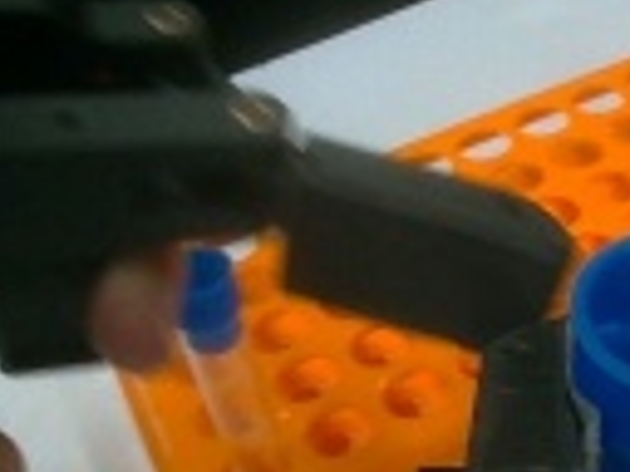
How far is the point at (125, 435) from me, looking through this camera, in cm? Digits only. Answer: 36.2
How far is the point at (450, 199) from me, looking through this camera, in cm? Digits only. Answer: 14.9
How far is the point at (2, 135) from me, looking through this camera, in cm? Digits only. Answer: 14.1
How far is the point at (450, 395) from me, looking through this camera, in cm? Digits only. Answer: 27.4
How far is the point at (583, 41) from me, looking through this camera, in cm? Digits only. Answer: 49.2
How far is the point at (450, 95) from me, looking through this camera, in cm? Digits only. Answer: 47.9
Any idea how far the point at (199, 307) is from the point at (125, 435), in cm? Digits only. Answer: 14.9
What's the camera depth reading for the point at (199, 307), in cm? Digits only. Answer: 22.6
